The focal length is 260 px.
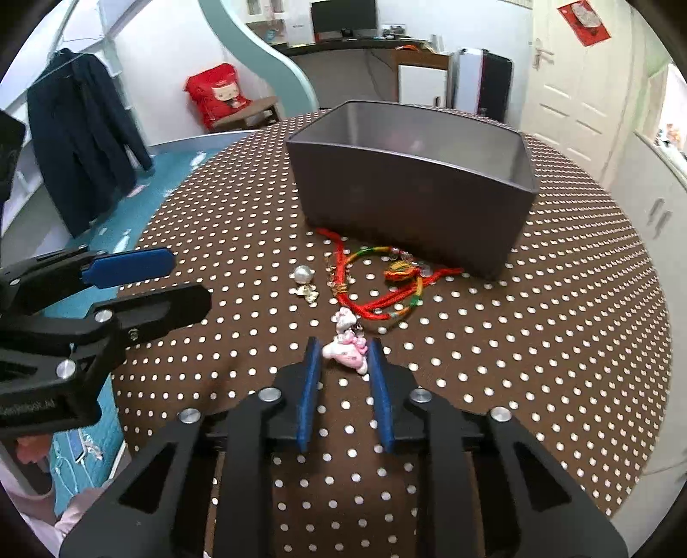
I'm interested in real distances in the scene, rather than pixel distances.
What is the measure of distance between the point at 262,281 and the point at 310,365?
0.087m

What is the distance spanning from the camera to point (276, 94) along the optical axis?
0.662 meters

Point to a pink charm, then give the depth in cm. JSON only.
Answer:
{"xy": [346, 350], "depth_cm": 12.3}

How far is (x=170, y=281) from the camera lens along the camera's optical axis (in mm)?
176

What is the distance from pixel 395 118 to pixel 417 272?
0.131 meters

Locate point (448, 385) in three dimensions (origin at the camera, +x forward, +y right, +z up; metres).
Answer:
(0.117, 0.052, -0.053)

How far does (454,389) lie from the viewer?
0.378ft

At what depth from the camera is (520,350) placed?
0.399 ft

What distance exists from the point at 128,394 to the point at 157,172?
128.8 centimetres

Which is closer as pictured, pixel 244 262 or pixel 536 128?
pixel 244 262

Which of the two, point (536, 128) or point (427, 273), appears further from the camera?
point (536, 128)

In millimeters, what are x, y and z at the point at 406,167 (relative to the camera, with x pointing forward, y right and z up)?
(121, 32, 56)

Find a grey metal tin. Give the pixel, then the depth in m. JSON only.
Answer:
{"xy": [412, 188], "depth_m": 0.129}

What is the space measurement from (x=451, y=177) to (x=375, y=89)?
226.4 cm

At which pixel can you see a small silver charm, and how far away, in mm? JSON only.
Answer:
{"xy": [309, 293], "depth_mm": 155}

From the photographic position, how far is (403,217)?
0.148 metres

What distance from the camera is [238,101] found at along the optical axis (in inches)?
55.30

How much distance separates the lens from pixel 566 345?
0.116 m

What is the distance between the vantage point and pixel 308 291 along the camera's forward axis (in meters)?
0.156

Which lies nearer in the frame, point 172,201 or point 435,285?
point 435,285
